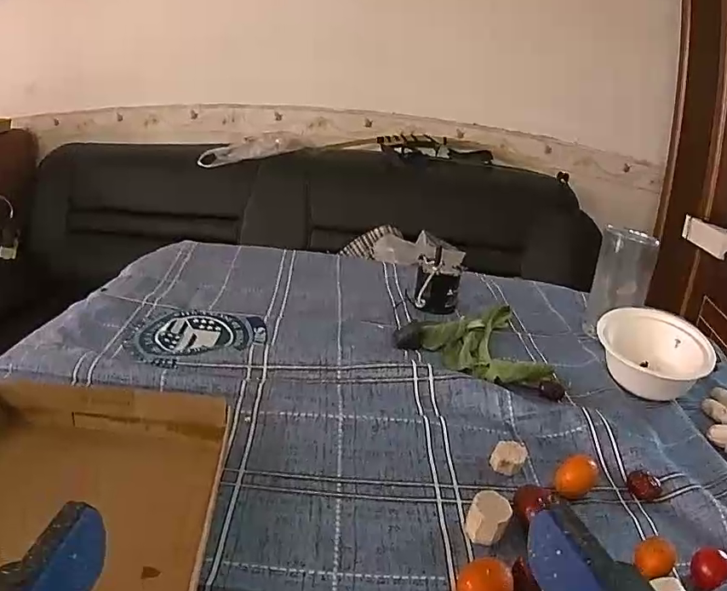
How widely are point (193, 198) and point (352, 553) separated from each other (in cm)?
137.0

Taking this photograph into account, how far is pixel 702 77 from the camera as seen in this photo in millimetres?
1172

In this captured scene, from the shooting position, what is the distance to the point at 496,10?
1.499m

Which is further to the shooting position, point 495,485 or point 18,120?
point 18,120

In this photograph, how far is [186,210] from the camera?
4.882 ft

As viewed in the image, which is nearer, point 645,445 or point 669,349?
point 645,445

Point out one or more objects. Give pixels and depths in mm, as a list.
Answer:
- shallow cardboard tray [117,413]: 358 mm

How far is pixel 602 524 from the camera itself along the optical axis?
0.328 metres

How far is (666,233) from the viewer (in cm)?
138.8

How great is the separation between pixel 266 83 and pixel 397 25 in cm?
47.1

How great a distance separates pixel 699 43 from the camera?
1164 millimetres

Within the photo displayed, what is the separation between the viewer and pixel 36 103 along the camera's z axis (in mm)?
1659

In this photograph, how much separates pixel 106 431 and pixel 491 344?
42.7 cm

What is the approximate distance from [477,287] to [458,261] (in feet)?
1.490

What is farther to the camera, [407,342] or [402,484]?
[407,342]

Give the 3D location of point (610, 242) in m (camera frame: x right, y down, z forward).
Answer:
(0.326, -0.076, 0.636)

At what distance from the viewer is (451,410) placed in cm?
45.1

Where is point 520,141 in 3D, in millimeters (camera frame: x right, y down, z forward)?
(515, -507, 1612)
